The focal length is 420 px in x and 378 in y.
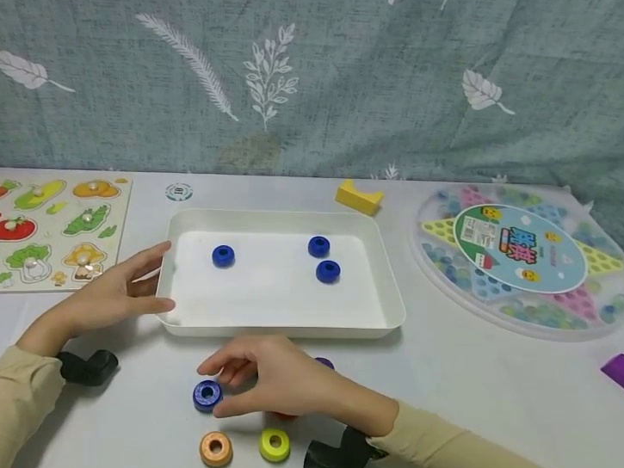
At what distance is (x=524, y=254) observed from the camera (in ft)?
1.965

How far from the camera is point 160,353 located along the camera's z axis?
1.394 feet

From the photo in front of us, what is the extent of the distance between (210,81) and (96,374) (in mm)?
422

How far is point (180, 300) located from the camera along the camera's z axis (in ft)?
1.563

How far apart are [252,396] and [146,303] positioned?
14.2 centimetres

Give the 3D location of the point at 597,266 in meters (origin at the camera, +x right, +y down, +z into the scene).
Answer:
(0.364, 0.047, 0.606)

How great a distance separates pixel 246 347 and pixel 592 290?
45.0cm

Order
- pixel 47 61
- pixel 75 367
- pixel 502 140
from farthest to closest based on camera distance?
pixel 502 140 → pixel 47 61 → pixel 75 367

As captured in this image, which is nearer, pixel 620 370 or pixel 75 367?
pixel 75 367

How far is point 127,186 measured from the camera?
0.586 m

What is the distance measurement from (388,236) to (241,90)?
0.989 ft

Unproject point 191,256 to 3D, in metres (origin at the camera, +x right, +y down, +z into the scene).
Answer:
(-0.154, 0.032, 0.515)

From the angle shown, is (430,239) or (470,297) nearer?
(470,297)

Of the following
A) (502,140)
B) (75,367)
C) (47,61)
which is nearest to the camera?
(75,367)

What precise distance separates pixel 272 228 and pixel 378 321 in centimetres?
18.5

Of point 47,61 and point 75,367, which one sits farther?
point 47,61

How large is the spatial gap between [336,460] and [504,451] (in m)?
0.126

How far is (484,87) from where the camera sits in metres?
0.619

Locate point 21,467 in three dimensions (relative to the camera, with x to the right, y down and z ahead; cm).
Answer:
(-25.1, 22.6, 33.3)

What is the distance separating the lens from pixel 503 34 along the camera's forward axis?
0.570 meters

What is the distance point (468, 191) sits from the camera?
68.2 cm

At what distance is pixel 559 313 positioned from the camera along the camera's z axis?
54.3cm

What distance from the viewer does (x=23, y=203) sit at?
1.715ft
